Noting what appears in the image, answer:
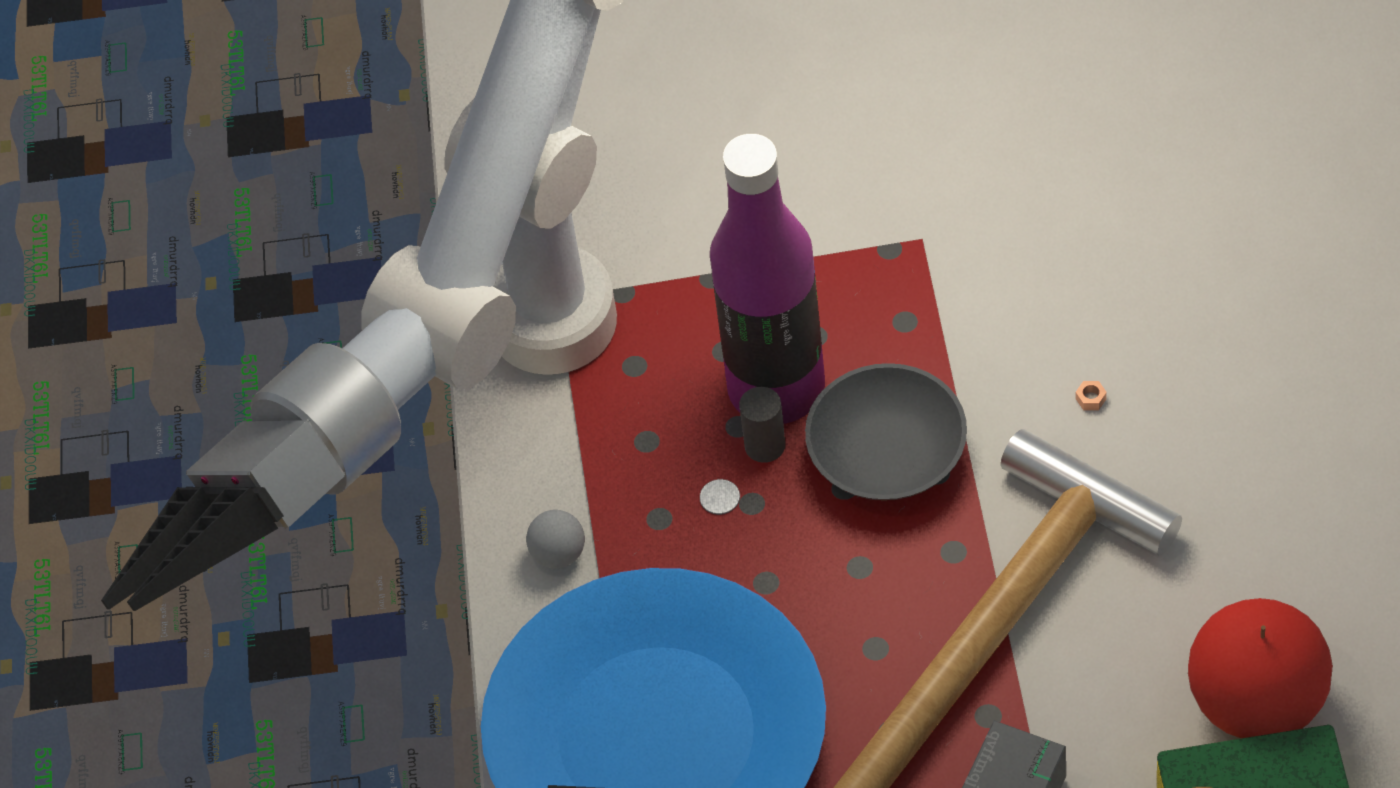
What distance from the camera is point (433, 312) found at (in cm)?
223.6

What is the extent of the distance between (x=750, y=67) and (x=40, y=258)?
1.240 metres

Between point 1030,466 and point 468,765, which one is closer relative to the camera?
point 1030,466

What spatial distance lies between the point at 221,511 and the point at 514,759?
23.3cm

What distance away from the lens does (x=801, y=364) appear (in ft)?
7.691

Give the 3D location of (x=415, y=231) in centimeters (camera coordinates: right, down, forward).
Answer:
(-25.9, -14.8, 358.7)

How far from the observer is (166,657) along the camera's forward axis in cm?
335.8

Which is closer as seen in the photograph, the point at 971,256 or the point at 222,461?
the point at 222,461

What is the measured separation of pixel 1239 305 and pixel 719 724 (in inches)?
16.73

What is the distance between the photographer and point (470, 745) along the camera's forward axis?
3.287 metres

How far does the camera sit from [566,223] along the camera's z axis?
2.337m

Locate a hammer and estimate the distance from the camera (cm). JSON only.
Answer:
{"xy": [1012, 592], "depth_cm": 228.0}

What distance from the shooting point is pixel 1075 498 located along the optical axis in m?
2.311

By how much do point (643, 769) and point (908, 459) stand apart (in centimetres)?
25.7

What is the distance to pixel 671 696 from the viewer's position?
228.4 centimetres

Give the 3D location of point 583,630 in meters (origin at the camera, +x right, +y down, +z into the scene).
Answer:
(-0.068, 0.138, 2.303)

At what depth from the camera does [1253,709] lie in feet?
7.195

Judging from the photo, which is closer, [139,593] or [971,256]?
[139,593]

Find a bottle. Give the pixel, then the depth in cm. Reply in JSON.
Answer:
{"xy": [765, 285], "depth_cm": 226.9}
